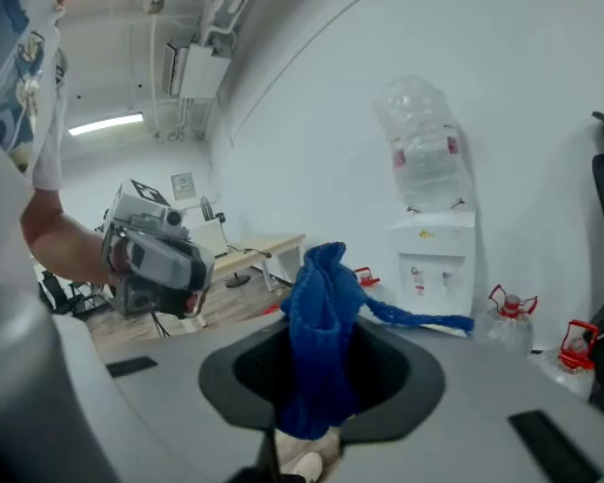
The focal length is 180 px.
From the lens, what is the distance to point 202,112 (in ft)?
8.707

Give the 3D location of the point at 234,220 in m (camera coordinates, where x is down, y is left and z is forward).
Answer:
(-0.340, 1.140, 2.950)

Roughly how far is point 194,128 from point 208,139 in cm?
38.3

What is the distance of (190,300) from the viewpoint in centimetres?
19.7

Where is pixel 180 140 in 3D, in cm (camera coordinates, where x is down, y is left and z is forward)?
(-201.4, 262.3, 310.1)

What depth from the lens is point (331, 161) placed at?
42.46 inches

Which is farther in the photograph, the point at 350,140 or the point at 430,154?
the point at 350,140

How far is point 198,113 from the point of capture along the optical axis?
2.636m

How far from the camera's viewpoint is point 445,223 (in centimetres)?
47.2

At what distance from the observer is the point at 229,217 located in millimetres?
3136

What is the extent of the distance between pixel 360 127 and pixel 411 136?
45.9 cm

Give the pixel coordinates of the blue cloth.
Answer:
[319, 330]

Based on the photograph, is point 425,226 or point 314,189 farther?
point 314,189

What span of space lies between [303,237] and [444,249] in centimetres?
100.1

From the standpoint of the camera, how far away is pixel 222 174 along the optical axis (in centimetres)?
290.9

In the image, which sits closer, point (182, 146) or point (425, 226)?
point (425, 226)

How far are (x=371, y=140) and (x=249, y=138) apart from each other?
158.6 cm

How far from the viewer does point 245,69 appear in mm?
1601
